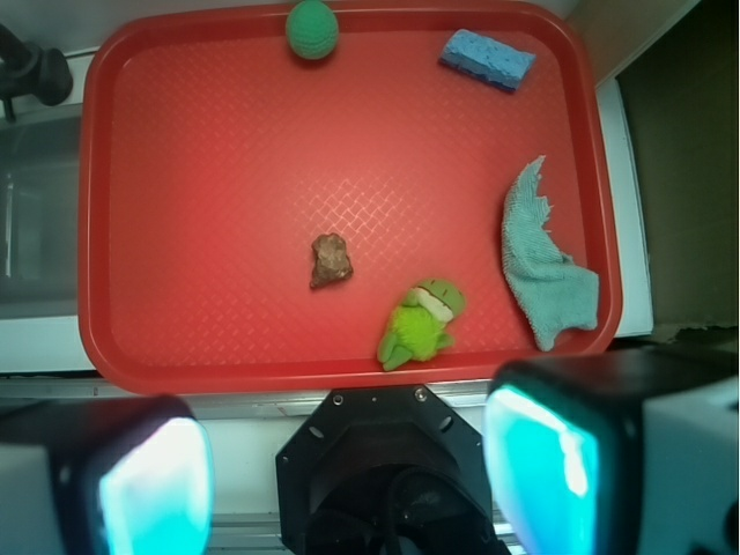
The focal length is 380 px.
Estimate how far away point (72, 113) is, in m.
0.298
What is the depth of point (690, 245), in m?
0.256
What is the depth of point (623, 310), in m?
0.295
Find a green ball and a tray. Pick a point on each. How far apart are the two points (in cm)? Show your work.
Green ball: at (313, 29), depth: about 27.6 cm
Tray: at (207, 172), depth: about 29.4 cm
Difference in the image plane: about 13.4 cm
Depth difference = 29.4 - 27.6 = 1.8 cm
Distance = sqrt(difference in the image plane^2 + depth difference^2) = sqrt(13.4^2 + 1.8^2) = 13.5 cm
